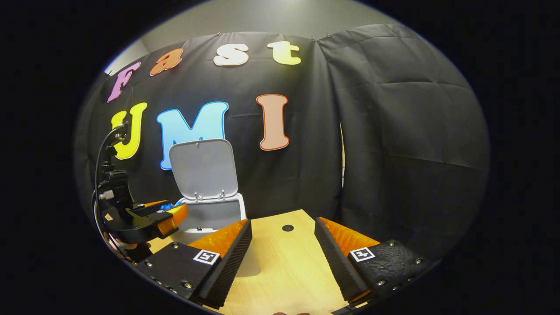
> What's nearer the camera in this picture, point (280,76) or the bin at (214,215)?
The bin at (214,215)
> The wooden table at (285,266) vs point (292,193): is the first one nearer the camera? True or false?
True
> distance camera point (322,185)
72.1 centimeters
